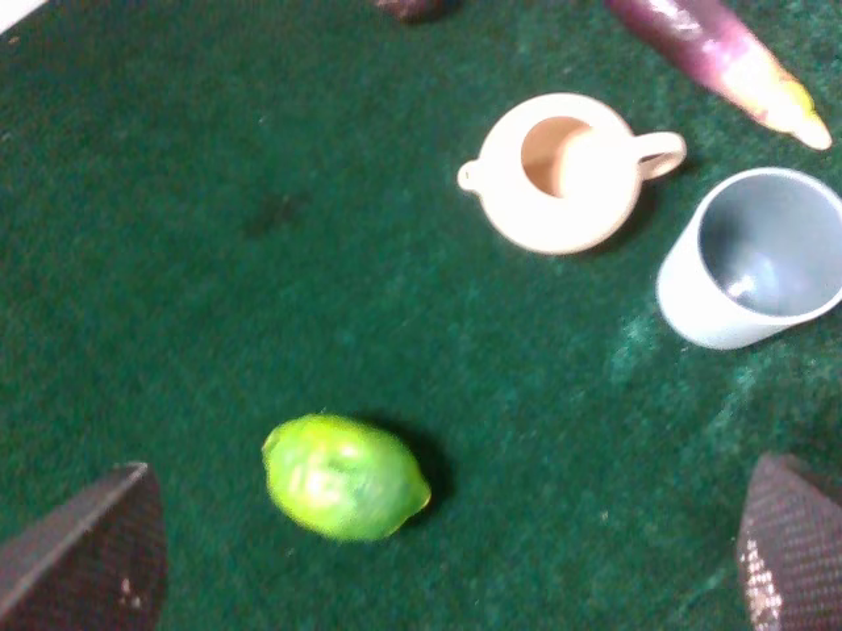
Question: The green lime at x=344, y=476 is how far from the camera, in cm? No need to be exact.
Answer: 40 cm

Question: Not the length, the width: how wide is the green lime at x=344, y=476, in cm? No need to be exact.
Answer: 6 cm

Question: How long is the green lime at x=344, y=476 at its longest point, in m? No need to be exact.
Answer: 0.09 m

